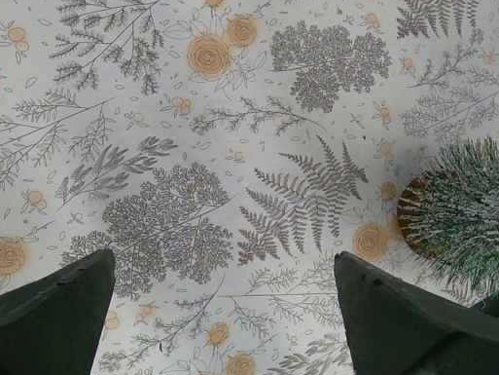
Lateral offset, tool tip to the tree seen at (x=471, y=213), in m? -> right by 0.189 meters
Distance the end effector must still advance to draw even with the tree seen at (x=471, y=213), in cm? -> 10.4 centimeters
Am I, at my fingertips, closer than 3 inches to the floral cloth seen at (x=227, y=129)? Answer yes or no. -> no
